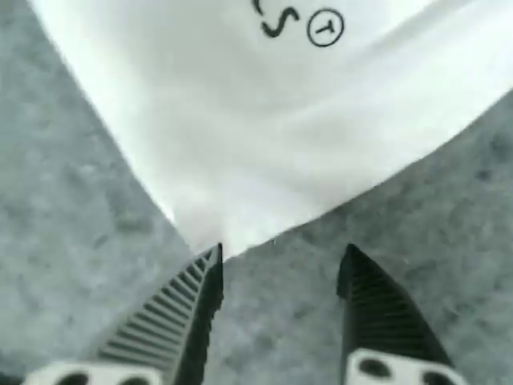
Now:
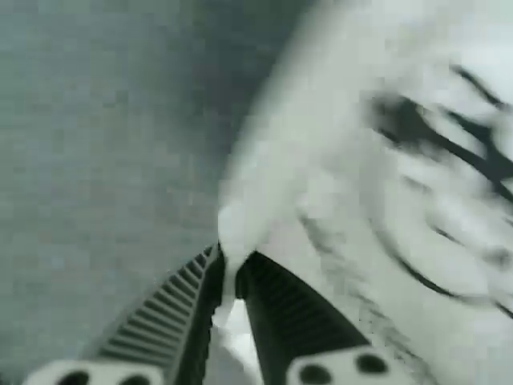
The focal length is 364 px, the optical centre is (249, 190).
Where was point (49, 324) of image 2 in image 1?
out of view
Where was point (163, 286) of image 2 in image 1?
on the gripper
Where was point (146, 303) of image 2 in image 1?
on the gripper
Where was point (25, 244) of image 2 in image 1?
out of view
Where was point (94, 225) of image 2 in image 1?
out of view
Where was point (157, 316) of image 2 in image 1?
on the gripper
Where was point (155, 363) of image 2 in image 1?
on the gripper
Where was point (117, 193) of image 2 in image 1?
out of view
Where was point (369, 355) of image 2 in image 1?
on the gripper
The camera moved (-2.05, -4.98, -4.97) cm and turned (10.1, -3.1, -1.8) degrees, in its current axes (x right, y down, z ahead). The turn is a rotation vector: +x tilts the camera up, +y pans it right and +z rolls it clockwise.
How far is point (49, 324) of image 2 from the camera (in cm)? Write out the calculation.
Same point in image 1: out of view, so can't triangulate
Depth by eye ~ 20.1 cm
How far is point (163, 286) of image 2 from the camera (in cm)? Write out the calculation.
Same point in image 1: it moves with the camera, so can't triangulate
Depth by eye ~ 10.3 cm
